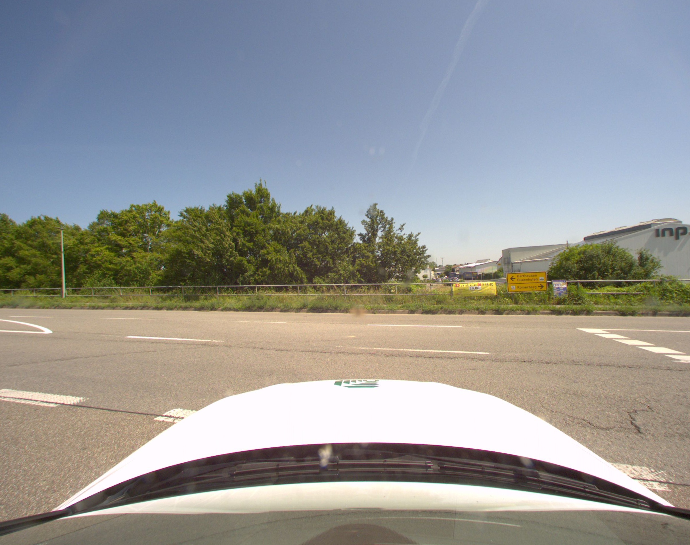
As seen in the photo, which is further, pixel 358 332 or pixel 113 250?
pixel 113 250

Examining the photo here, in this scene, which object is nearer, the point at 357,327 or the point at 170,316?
the point at 357,327

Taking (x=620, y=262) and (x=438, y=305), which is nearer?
(x=438, y=305)

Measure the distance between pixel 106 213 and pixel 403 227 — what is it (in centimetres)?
2900

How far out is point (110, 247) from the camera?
25.3 m

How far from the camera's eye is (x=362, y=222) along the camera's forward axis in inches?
804

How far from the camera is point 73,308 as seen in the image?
18.7 meters

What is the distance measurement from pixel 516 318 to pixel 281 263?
46.6ft

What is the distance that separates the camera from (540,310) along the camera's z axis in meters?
11.0

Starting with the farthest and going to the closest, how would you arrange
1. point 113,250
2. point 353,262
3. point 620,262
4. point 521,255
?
point 521,255, point 113,250, point 620,262, point 353,262

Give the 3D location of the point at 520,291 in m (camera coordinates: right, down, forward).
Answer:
(8.99, 0.94, 13.79)

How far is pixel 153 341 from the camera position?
7.16 metres

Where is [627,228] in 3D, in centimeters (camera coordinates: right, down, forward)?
(4596, -702, 4337)

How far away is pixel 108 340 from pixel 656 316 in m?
17.7

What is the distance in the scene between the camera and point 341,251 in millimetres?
20428

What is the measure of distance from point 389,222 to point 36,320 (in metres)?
19.7

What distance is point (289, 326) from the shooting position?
897 centimetres

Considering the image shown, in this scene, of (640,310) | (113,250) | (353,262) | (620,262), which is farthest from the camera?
(113,250)

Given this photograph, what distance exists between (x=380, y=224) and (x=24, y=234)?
129 ft

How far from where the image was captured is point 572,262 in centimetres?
2289

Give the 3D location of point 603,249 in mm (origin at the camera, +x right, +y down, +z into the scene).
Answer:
(21647, -1912, 22342)

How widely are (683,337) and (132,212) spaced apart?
32984 millimetres

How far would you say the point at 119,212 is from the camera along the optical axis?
26352 mm
